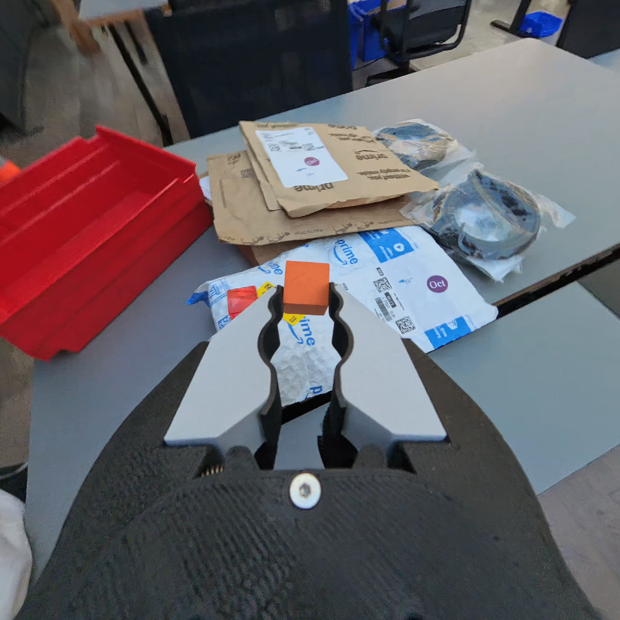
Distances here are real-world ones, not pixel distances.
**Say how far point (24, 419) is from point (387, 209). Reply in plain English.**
Point (387, 209) lies at a distance from point (24, 419) of about 170.0 centimeters.

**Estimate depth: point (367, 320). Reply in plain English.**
Measured from the camera, point (367, 320) is 10.4 centimeters away.

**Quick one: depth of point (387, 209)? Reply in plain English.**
Point (387, 209) has a depth from the camera of 38.7 centimeters.

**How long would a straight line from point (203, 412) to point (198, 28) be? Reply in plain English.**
Point (198, 28) lies at a distance from point (203, 412) of about 82.6 centimeters.

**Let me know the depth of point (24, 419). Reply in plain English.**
From the lens, point (24, 419) is about 115.1 centimeters away.

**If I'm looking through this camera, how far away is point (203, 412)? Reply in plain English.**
The scene depth at point (203, 412) is 6.9 centimeters.

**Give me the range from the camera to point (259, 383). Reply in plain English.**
Point (259, 383) lies at roughly 7.8 centimeters from the camera.

